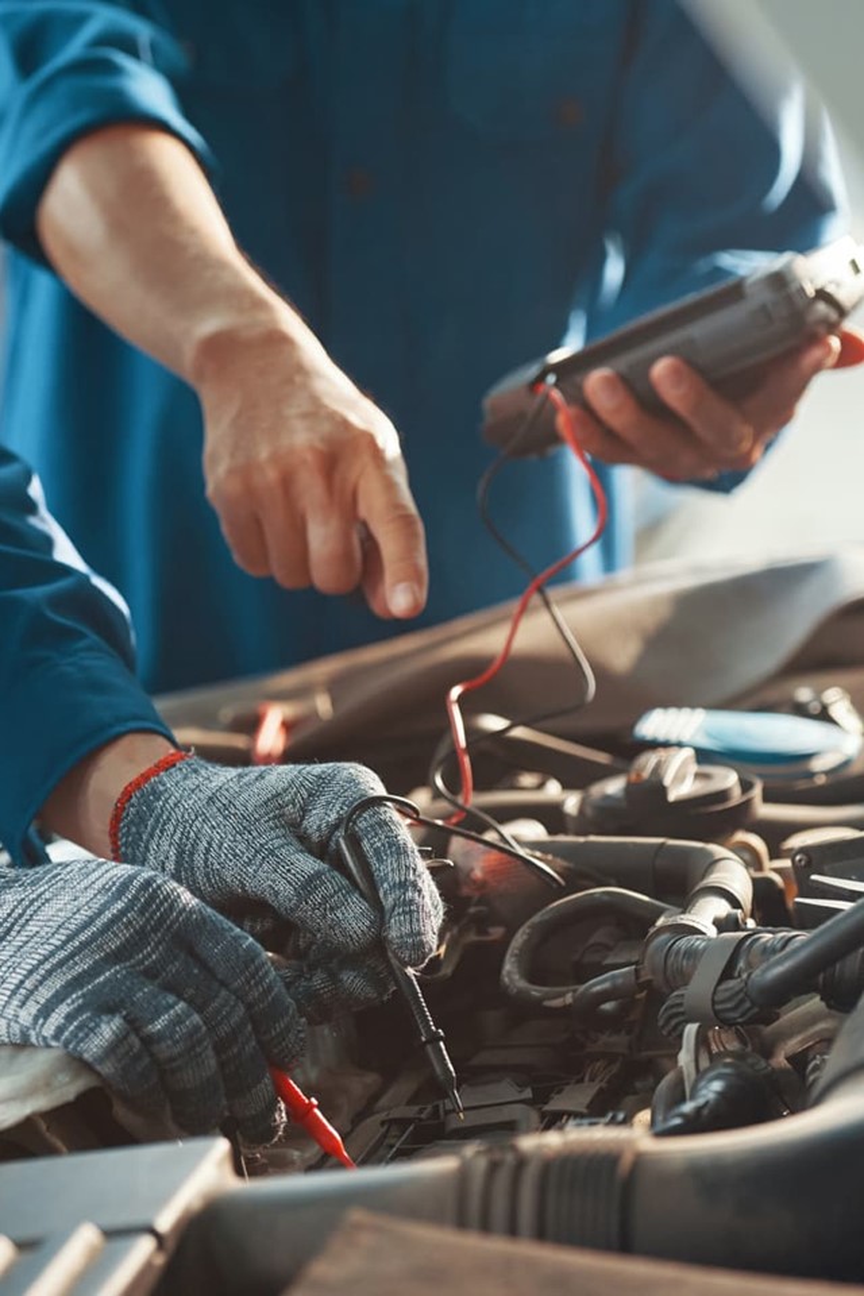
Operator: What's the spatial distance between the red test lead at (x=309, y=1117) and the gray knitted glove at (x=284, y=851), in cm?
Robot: 13.6 centimetres
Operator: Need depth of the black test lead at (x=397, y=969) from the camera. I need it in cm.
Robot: 104.1 centimetres
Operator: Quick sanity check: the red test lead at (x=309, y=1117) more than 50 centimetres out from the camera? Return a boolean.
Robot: true
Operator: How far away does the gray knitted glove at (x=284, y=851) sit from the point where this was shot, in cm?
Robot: 107.4 centimetres
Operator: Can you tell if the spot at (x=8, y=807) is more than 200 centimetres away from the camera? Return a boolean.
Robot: false
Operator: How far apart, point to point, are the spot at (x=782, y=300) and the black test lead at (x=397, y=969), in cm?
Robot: 51.5 centimetres
